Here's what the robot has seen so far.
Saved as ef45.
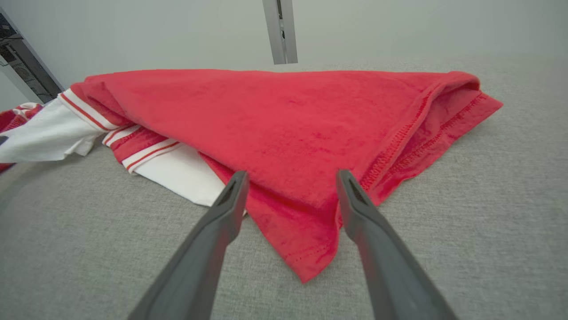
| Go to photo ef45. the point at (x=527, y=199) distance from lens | 6 inches |
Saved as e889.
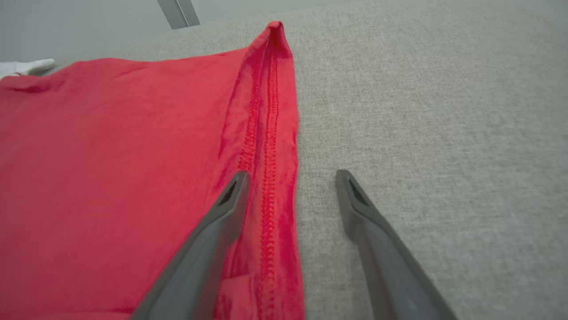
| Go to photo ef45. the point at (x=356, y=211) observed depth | 3 inches |
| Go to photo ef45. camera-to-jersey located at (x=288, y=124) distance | 7 inches |
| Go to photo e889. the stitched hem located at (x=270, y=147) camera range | 5 inches |
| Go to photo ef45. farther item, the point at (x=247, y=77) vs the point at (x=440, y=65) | The point at (x=440, y=65) |
